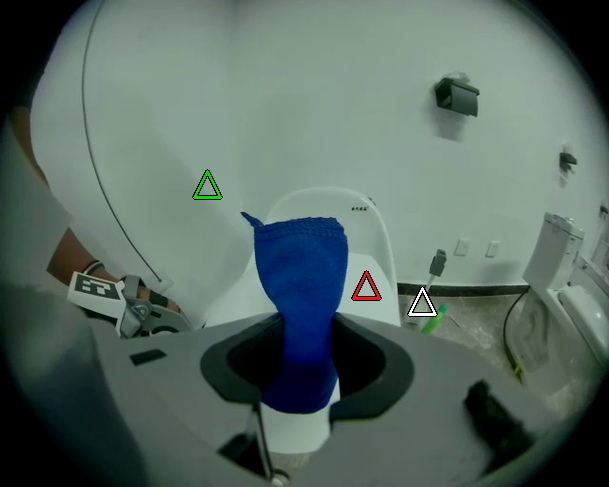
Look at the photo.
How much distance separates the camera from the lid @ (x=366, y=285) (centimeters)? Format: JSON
{"result_cm": 28.7}
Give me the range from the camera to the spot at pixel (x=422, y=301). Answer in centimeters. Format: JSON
{"result_cm": 58.4}
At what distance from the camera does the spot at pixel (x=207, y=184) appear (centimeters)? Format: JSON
{"result_cm": 60.2}
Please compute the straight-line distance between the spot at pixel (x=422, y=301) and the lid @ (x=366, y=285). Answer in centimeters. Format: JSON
{"result_cm": 58.3}
